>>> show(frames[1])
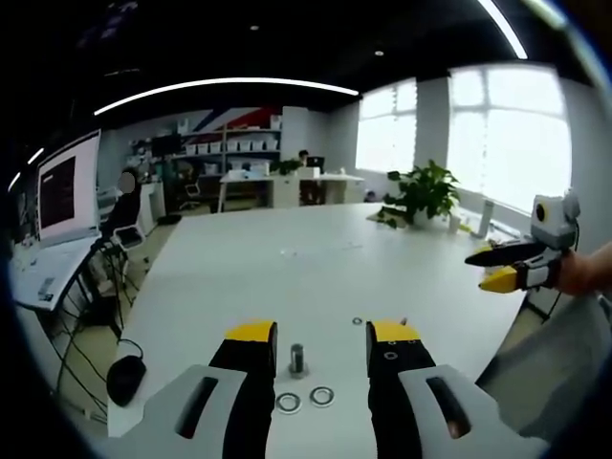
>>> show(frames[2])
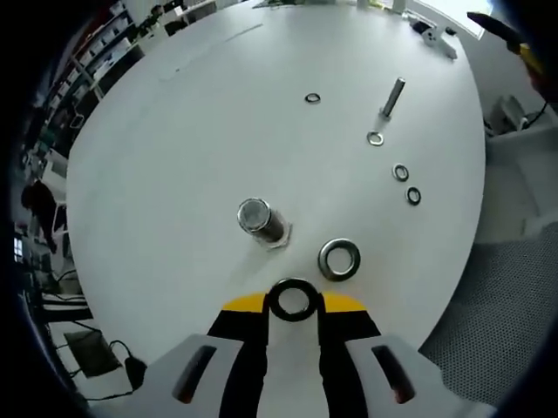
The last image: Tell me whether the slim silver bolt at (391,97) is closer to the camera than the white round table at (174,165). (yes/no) yes
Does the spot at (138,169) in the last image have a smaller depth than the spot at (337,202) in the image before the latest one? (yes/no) yes
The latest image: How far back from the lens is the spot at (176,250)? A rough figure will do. roughly 164 mm
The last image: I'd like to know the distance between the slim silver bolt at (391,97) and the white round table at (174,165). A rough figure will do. roughly 263 mm
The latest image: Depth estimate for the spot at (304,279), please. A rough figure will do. roughly 149 mm
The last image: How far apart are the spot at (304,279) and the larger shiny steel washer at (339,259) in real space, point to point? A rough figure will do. roughly 34 mm
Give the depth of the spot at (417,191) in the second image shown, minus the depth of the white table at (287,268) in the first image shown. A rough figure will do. -413 mm
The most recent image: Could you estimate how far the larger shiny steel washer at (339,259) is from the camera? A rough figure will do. roughly 151 mm
